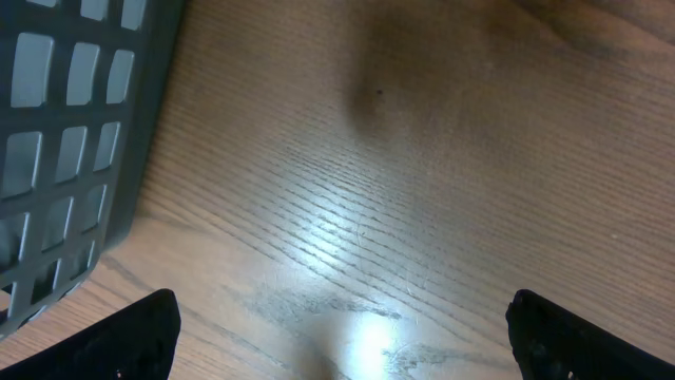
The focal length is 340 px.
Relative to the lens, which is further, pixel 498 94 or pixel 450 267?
pixel 450 267

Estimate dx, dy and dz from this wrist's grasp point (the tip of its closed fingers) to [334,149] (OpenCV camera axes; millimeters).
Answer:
(-2, -59, 111)

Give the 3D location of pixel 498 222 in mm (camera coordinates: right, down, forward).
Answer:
(93, 18, 201)

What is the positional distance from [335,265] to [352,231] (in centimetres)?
2.6

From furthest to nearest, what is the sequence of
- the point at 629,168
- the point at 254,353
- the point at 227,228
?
the point at 254,353, the point at 227,228, the point at 629,168

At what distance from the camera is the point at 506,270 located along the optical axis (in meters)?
0.21

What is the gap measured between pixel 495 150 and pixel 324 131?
9.8 cm

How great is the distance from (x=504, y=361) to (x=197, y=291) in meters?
0.21

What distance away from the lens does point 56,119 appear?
0.13 m

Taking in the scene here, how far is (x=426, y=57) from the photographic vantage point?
187 millimetres

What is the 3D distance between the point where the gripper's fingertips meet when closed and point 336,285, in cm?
13.5

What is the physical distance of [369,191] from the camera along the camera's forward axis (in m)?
0.21

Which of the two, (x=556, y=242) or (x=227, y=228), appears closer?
(x=556, y=242)

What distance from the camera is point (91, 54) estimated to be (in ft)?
0.45

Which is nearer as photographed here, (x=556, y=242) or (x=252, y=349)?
(x=556, y=242)

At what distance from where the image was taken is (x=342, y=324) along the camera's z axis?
23.3 cm

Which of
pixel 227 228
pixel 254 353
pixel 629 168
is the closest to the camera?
pixel 629 168

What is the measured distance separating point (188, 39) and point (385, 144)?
13.4 centimetres

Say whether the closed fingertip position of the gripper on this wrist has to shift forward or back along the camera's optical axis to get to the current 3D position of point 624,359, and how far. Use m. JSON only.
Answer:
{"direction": "back", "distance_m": 0.035}

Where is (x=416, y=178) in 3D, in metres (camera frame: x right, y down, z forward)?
(0.045, -0.007, 0.203)

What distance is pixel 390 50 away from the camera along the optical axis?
18.9 cm

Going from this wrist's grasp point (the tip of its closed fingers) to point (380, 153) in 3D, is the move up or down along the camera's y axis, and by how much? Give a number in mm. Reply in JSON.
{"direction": "up", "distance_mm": 56}

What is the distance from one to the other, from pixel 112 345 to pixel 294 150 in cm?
15.1

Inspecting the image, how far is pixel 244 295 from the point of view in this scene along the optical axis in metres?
0.24

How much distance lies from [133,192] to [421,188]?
186mm

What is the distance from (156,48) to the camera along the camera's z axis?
186 millimetres

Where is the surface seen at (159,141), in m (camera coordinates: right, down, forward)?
(-0.118, -0.032, 0.223)
